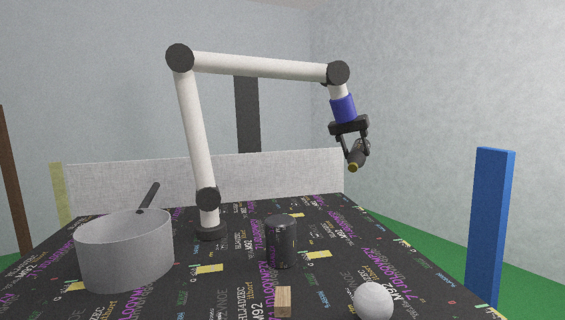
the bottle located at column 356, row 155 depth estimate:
905 mm.
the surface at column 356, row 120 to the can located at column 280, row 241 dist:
445 mm.
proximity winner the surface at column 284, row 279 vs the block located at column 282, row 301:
The block located at column 282, row 301.
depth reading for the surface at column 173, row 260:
705 mm.
